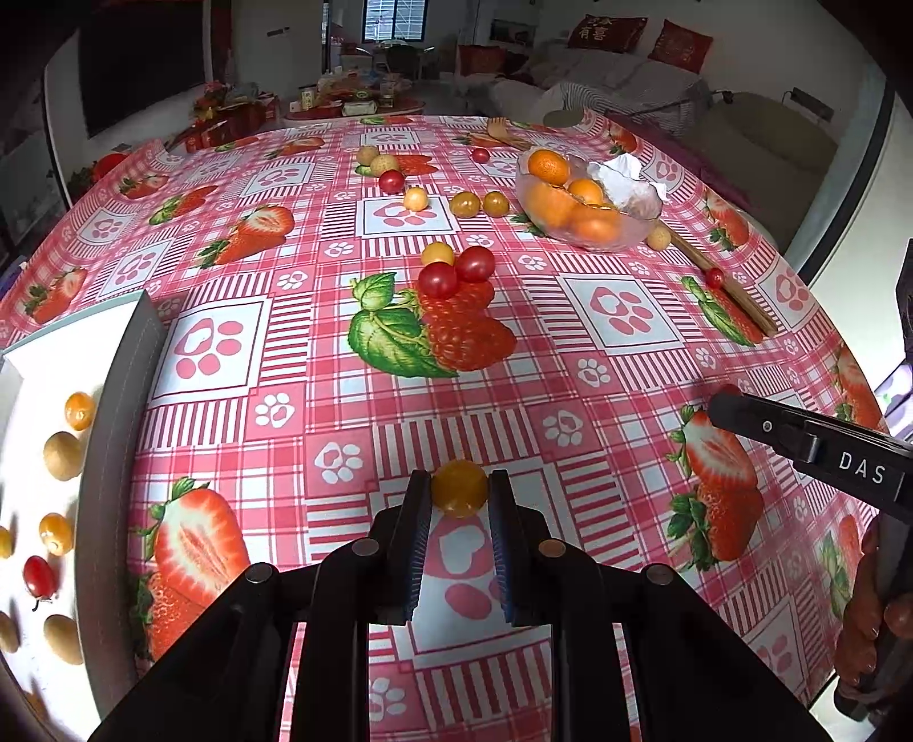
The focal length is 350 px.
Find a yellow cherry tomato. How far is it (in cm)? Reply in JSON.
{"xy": [459, 489], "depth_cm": 11.4}
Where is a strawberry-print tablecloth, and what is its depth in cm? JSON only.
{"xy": [600, 365], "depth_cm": 17.8}
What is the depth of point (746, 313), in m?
0.244
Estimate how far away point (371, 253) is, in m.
0.213
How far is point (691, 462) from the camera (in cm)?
15.0
